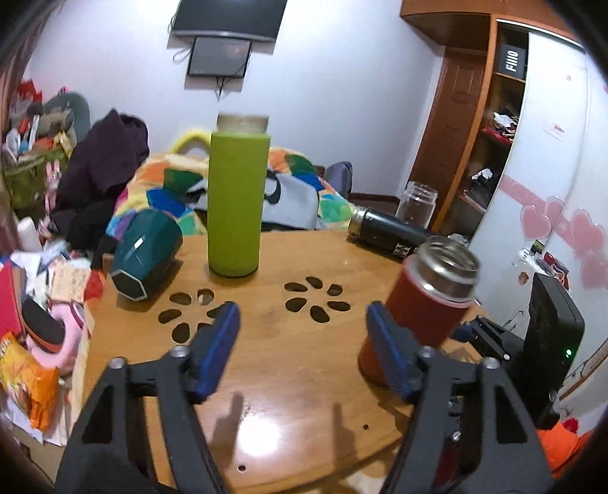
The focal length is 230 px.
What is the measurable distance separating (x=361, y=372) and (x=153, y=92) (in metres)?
1.823

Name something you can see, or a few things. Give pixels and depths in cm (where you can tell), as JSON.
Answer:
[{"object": "tall green bottle", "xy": [236, 201], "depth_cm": 22.5}, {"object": "teal cup", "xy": [146, 253], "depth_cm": 19.2}, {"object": "glass jar", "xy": [416, 203]}]

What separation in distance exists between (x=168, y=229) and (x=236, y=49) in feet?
5.169

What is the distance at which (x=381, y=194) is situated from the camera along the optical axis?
2472 mm

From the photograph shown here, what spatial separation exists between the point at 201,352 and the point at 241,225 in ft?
0.587

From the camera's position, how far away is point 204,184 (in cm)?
55.1

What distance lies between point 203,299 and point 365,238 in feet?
0.881

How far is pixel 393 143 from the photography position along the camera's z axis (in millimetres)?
2125

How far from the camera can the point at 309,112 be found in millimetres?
1645

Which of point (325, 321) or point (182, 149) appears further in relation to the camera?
point (182, 149)

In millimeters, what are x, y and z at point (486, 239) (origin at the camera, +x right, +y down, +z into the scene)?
(1145, -34, 1144)

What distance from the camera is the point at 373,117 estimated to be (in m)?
1.862

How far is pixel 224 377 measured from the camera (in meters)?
0.160

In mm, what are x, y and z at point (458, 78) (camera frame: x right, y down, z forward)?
(1553, -1677, 1503)

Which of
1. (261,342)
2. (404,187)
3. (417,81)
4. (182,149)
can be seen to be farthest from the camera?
(404,187)

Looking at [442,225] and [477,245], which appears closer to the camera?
[477,245]

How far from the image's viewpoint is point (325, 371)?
182 mm

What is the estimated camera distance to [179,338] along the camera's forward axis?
0.180 meters
